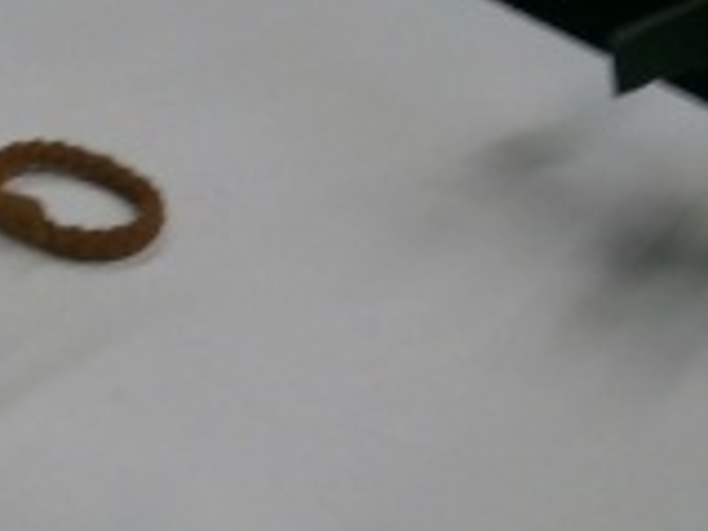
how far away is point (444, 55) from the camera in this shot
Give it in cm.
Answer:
About 50.7 cm.
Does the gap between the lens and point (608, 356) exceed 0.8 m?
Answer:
No.
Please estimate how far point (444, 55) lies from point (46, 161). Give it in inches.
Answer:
About 10.5 in.
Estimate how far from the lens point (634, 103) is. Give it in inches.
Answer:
About 21.5 in.
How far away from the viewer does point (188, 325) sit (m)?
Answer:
About 0.261 m.
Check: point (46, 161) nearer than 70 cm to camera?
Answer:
Yes.
